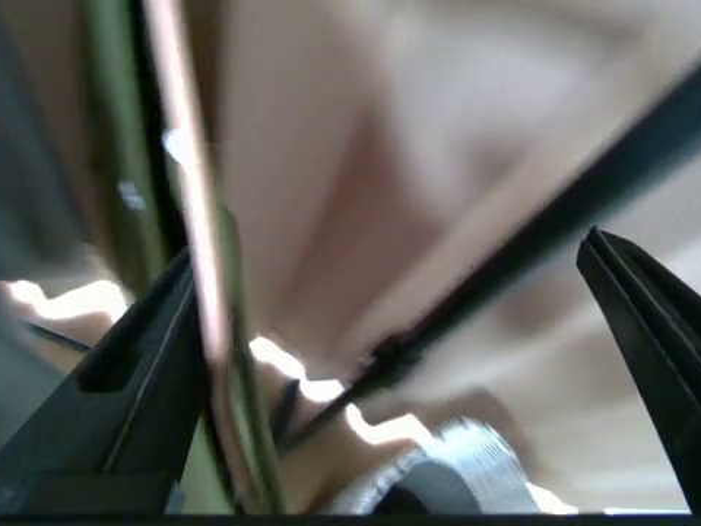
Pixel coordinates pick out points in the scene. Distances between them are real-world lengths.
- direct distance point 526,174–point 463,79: 10 centimetres
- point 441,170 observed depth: 42 centimetres
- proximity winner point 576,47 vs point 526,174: Point 576,47
